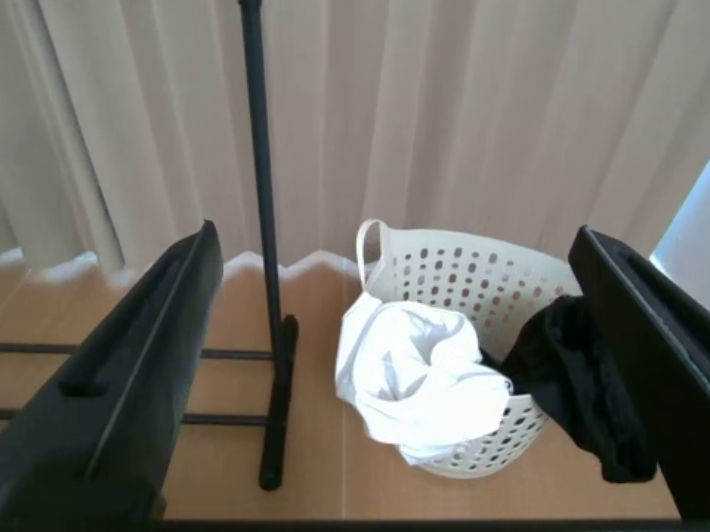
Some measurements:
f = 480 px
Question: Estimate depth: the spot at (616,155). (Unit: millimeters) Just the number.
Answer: 1112

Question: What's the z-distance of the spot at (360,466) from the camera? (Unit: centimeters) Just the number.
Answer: 91.3

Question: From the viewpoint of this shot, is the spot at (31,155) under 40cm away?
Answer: No.

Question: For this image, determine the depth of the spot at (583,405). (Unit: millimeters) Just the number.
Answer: 623

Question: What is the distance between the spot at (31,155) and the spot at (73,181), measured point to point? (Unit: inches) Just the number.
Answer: 4.4

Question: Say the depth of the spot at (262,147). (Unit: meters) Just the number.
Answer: 0.650

